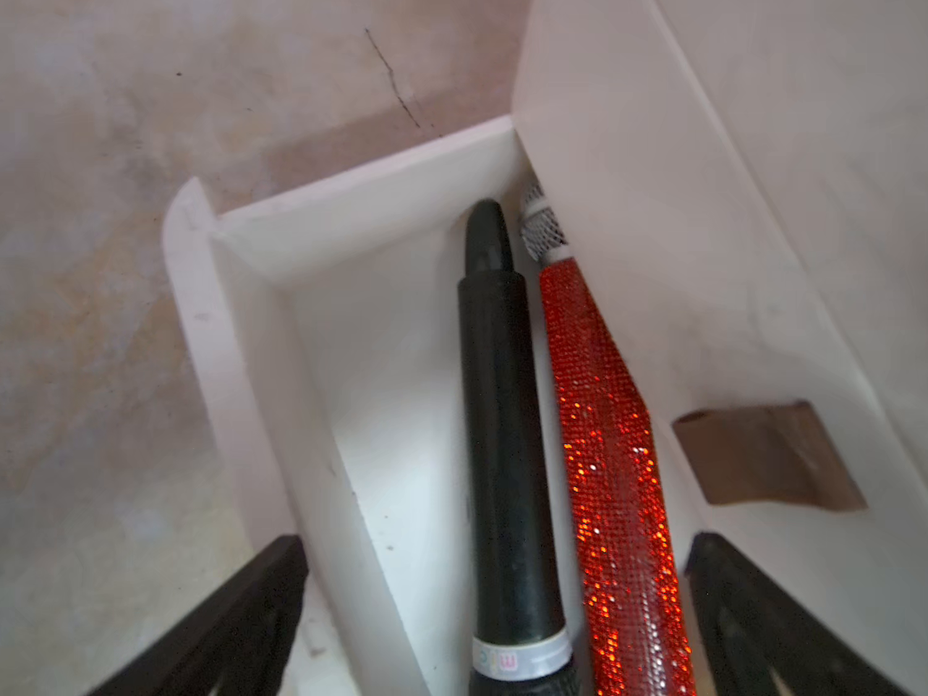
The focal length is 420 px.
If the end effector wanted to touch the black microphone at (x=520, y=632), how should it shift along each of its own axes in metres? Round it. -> Right 0.01 metres, then down 0.07 metres, then forward 0.02 metres
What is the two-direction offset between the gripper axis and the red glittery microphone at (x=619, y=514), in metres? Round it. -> Right 0.05 metres, then down 0.05 metres
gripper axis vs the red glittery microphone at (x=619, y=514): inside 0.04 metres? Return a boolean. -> False
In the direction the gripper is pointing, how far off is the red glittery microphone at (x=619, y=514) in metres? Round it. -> 0.05 metres
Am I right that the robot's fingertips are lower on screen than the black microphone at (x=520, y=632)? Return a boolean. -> False
